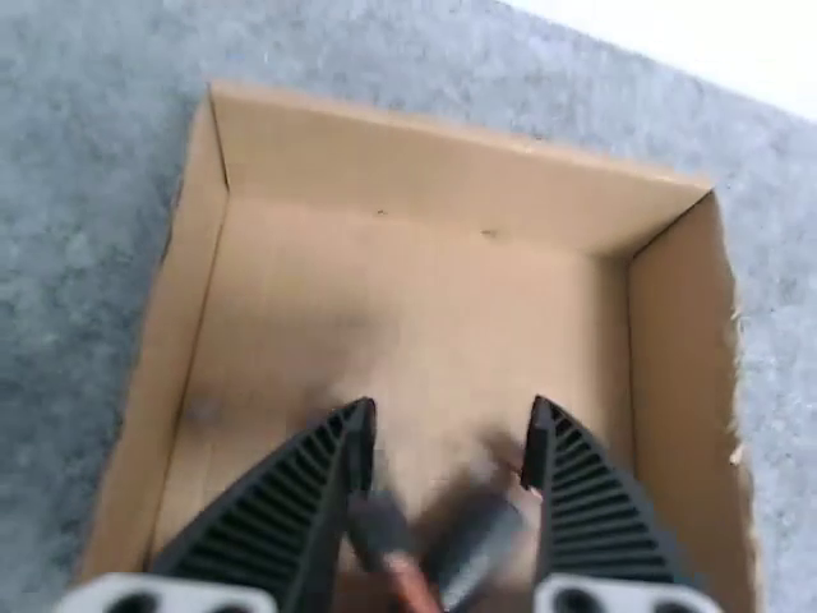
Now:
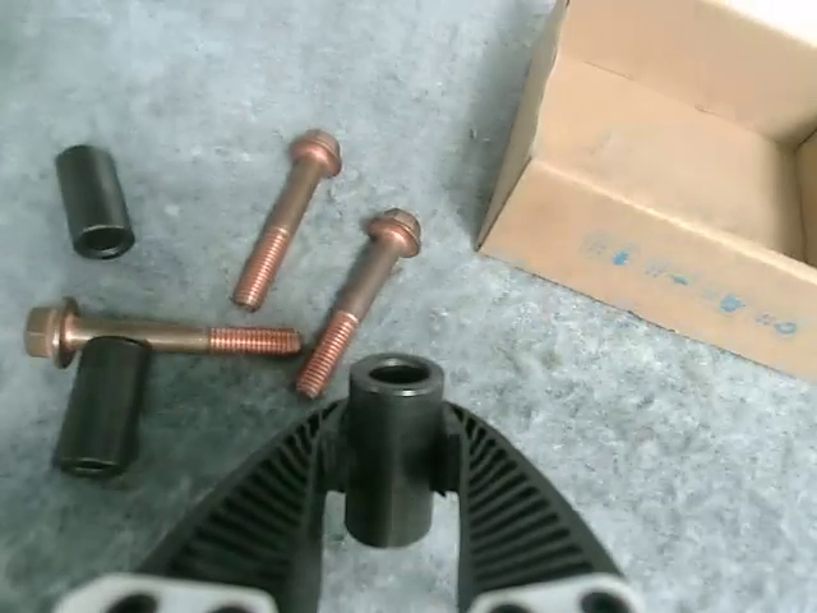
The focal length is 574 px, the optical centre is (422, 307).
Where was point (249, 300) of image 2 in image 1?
out of view
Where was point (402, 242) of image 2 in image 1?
out of view
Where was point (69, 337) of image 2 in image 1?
out of view
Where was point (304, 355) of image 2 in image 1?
out of view
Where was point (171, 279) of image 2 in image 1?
out of view
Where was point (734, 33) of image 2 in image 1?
[496, 168]
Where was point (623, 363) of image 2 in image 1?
out of view
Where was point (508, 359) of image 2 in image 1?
out of view
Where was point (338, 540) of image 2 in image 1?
out of view
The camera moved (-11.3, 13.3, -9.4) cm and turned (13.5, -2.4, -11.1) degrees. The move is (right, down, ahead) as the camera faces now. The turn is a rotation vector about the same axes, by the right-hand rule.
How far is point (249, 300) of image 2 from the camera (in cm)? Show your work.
Match in image 1: out of view, so can't triangulate
Depth: about 18.4 cm
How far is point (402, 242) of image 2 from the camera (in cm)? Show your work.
Match in image 1: out of view, so can't triangulate
Depth: about 20.4 cm
